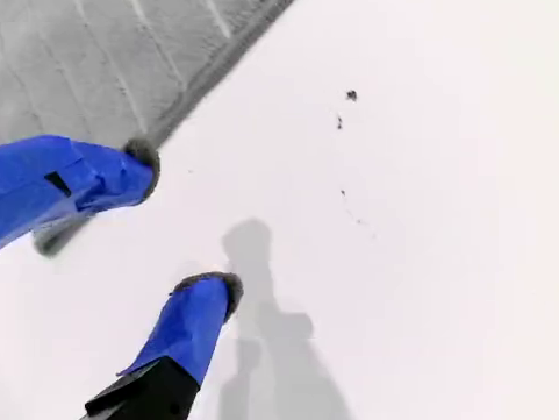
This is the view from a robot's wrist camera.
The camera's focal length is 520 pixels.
Question: Work out whether the cloth seen at (26, 122) or the surface at (424, 297) is the more distant one. Reply in plain English.
Answer: When the cloth seen at (26, 122) and the surface at (424, 297) are compared by camera distance, the farther is the cloth seen at (26, 122).

Question: Does the surface at (313, 198) sit beyond the 300 mm mark from the camera? (yes/no)
Answer: No

Question: Is the surface at (226, 339) less than 110 mm away from where the picture was taken? (yes/no)
Answer: No

Question: Which would the camera see as farther away: the surface at (401, 328) or the surface at (134, 249)? Reply in plain English.
Answer: Comparing how far the surface at (401, 328) and the surface at (134, 249) are from the camera, the farther is the surface at (134, 249).

